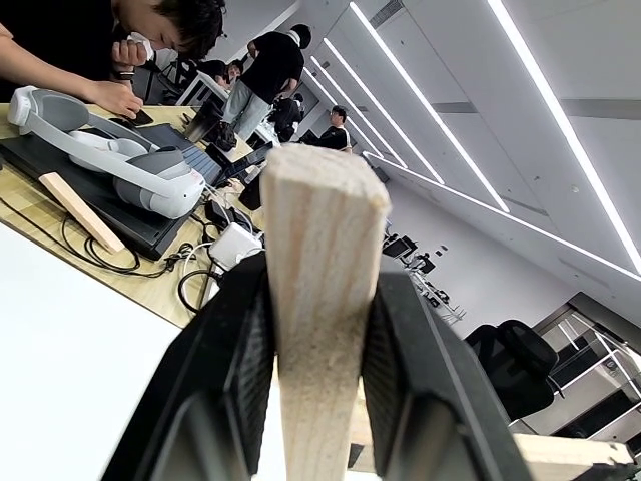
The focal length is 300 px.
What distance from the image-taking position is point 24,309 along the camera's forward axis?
29.5 cm

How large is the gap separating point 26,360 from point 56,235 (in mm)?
189

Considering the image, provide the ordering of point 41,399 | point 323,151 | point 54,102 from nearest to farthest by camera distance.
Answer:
point 323,151, point 41,399, point 54,102

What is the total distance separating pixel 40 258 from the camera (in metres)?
0.347

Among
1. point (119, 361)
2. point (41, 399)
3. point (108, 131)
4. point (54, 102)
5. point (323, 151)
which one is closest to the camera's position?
point (323, 151)

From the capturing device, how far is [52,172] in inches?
17.14

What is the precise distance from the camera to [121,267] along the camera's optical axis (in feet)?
1.432

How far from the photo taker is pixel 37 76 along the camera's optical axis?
26.01 inches

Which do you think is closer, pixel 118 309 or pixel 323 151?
pixel 323 151

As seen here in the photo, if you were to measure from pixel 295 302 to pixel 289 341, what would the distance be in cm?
1.2

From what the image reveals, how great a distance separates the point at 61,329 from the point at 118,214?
0.219 m

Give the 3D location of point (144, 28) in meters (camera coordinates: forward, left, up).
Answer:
(0.778, 0.447, 0.565)

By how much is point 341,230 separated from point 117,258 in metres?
0.484

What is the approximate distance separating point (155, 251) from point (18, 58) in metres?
0.573

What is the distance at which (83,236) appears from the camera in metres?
0.425

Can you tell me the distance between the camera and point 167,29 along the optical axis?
30.65 inches

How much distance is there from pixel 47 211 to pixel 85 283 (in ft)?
0.431

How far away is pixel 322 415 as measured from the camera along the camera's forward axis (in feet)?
0.297

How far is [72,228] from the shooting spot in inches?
16.55

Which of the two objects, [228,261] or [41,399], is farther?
[228,261]

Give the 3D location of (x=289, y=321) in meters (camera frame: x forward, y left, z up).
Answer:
(0.072, 0.007, -0.018)

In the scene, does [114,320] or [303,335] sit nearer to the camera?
[303,335]

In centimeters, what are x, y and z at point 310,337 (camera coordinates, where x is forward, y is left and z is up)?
(7.4, 0.2, -2.2)
